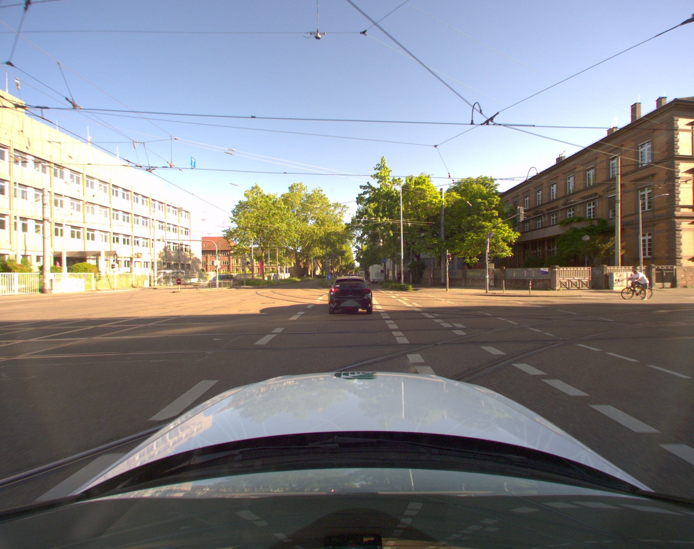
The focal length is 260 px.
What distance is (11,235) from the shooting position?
117 ft

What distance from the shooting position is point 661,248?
75.1ft

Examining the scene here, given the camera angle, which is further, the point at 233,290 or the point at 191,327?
the point at 233,290

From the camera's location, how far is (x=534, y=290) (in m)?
20.0

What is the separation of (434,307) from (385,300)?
3.54m

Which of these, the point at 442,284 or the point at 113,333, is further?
the point at 442,284

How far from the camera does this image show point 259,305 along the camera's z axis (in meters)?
13.3

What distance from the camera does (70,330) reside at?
8.04m

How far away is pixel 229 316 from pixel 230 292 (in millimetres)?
16361

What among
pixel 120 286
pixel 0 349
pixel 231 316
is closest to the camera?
pixel 0 349

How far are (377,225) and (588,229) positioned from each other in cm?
2238

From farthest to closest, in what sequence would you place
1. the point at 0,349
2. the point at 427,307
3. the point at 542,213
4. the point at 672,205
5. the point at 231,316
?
the point at 542,213 → the point at 672,205 → the point at 427,307 → the point at 231,316 → the point at 0,349

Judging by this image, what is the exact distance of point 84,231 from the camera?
148ft

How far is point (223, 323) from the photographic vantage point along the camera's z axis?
8.55 metres

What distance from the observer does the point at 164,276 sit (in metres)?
48.4

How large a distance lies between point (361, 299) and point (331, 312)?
3.82 feet

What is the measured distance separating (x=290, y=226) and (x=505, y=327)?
3770 cm

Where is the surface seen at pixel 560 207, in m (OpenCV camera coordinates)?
(27.27, -8.46, 33.88)

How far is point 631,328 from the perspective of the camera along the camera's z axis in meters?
6.78

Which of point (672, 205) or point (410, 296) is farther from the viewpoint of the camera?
point (672, 205)

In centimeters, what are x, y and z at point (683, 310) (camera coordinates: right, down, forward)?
(1243, 139, 974)

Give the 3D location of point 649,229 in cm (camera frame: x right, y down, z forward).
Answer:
(2755, -395, 2407)

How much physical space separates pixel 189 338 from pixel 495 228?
23.8 meters
